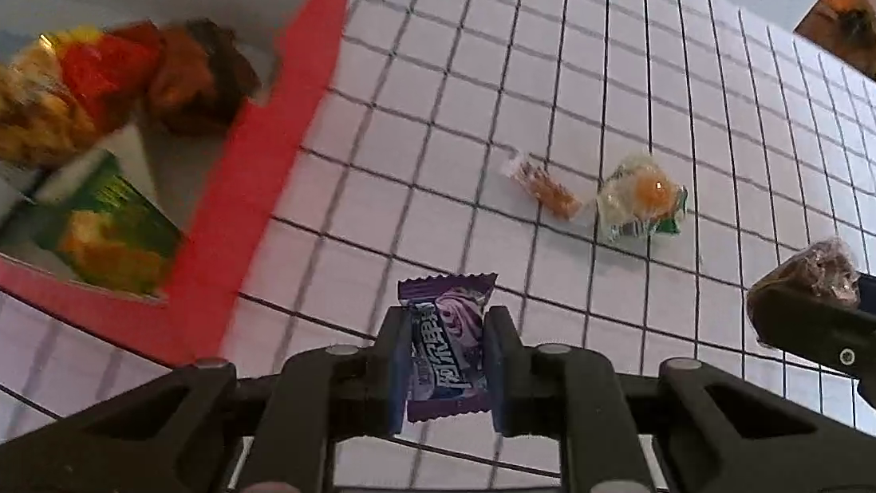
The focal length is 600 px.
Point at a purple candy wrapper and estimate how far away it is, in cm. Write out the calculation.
Pixel: (445, 304)
Opposite edges: (446, 275), (456, 414)
Apparent span = √((456 - 446)² + (414 - 275)²) = 139 px
Physical span ≈ 3.8 cm
Distance = focal length × physical span / apparent span = 600 × 3.8 / 139 = 16.4 cm
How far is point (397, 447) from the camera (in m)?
0.259
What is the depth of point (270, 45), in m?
0.353
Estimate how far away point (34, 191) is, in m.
0.261
